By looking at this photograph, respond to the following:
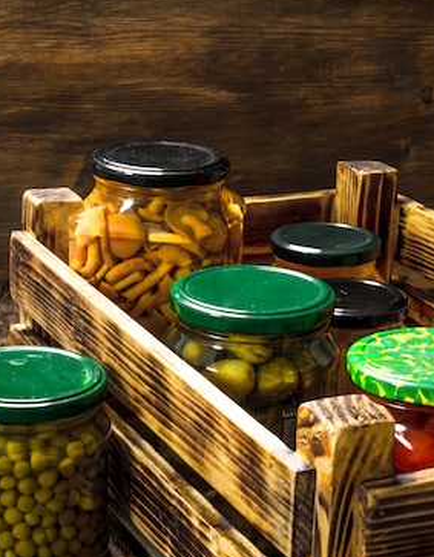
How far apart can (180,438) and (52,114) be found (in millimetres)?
699

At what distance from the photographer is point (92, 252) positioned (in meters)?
1.06

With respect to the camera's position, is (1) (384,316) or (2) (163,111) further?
(2) (163,111)

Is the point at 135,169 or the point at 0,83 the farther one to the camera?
the point at 0,83

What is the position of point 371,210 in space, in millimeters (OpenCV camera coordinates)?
(142, -62, 1243)

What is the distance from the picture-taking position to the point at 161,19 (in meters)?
1.48

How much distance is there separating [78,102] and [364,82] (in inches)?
12.6

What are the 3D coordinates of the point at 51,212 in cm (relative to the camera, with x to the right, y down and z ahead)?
(-14, -6, 115)

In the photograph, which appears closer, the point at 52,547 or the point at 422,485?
the point at 422,485

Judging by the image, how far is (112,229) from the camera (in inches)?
41.5

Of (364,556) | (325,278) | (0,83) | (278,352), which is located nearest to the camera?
(364,556)

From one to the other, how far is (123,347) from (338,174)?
384mm

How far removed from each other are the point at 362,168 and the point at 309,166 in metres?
0.31

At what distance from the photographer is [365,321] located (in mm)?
1003

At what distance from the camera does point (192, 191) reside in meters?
1.05

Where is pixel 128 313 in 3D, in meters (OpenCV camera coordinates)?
(-0.07, 0.03, 1.05)

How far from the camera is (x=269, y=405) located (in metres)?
0.90

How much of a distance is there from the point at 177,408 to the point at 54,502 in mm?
103

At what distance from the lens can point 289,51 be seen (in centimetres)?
151

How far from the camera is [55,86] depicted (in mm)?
1496

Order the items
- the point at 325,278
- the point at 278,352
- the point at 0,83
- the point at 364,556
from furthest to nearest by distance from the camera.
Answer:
the point at 0,83
the point at 325,278
the point at 278,352
the point at 364,556

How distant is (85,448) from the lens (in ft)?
2.98

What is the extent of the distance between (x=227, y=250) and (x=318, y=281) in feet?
0.56
